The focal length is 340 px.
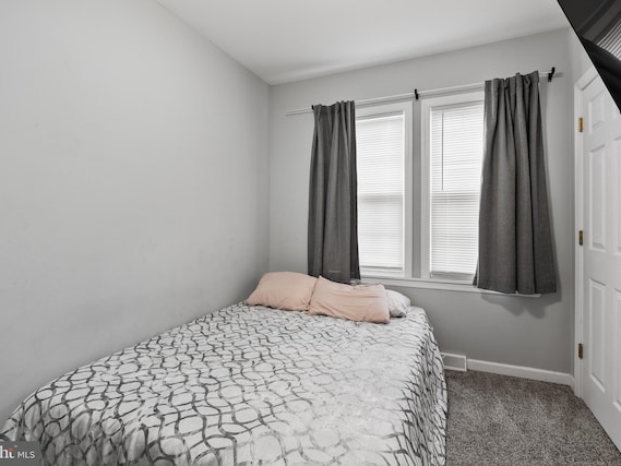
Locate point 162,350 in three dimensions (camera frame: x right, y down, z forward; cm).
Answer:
(-84, 66, 190)

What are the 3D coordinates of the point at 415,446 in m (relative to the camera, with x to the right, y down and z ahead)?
(0.40, 0.81, 1.27)

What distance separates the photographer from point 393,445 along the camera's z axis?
1.12m

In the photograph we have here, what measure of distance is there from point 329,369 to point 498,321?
1721mm

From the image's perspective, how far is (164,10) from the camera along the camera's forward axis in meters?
2.23

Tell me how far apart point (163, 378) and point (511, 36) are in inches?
128

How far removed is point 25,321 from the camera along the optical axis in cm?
153

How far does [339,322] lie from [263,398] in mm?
1122

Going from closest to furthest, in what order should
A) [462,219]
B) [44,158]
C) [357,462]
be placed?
1. [357,462]
2. [44,158]
3. [462,219]

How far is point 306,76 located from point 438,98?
4.13 ft

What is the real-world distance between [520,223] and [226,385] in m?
2.30

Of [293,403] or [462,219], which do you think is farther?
[462,219]

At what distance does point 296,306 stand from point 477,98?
86.6 inches

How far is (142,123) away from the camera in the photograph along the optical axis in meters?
2.08

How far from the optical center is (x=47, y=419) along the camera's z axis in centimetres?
138

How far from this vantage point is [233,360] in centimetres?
176

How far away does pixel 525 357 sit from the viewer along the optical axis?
2590mm

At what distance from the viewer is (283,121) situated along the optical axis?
339cm

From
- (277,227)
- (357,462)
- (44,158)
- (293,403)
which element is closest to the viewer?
(357,462)

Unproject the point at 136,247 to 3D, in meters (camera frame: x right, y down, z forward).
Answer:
(-1.05, 0.09, 2.05)

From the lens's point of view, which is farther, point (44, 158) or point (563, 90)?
point (563, 90)

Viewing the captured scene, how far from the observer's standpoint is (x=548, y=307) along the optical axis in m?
2.52

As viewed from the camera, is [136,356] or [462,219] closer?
[136,356]
